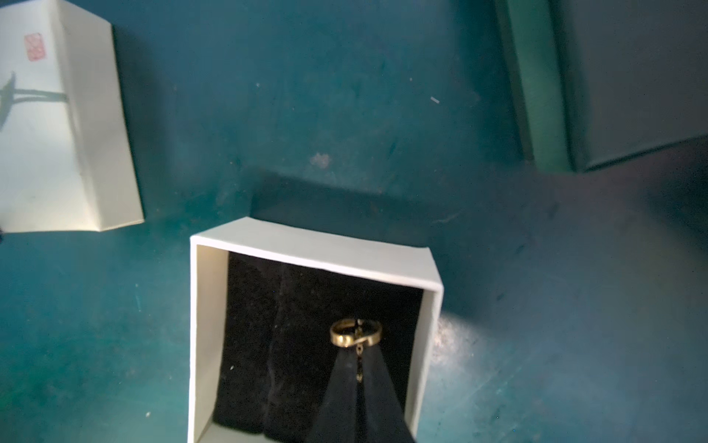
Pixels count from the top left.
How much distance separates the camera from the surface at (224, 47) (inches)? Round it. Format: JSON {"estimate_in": 4}
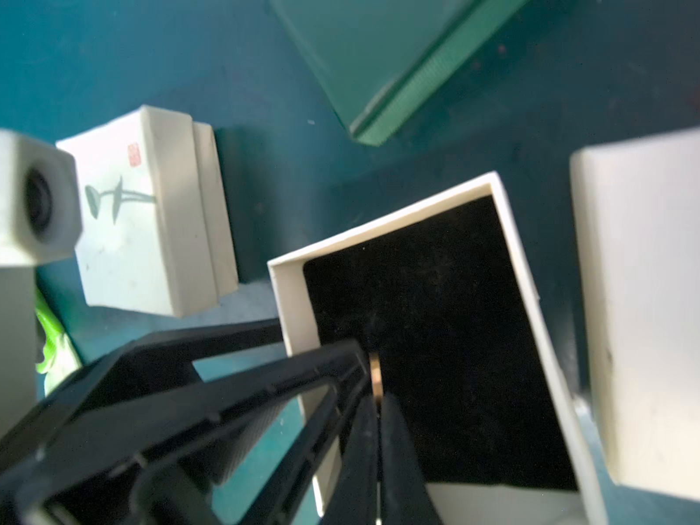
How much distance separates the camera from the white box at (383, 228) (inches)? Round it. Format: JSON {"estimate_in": 4}
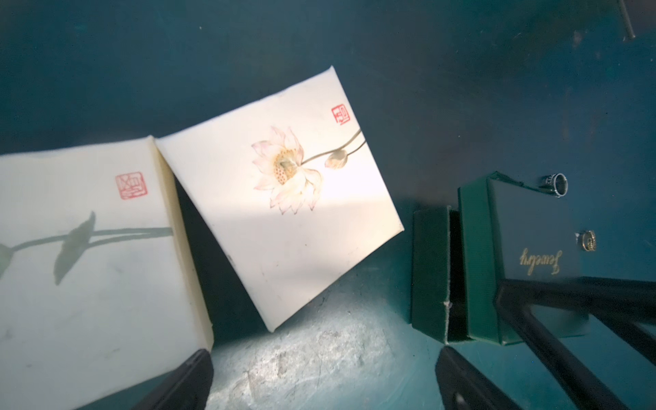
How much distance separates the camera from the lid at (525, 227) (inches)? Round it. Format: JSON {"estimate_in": 5}
